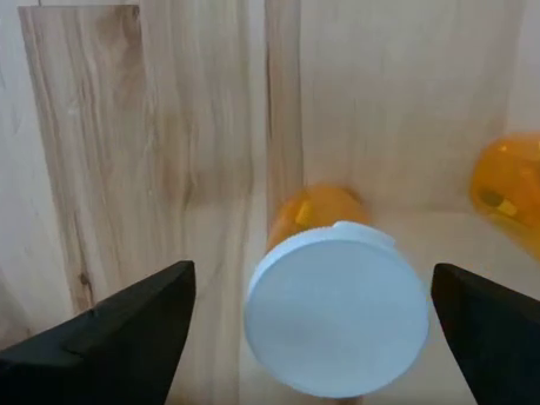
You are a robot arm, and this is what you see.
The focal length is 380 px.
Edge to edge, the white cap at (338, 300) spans 4 cm.
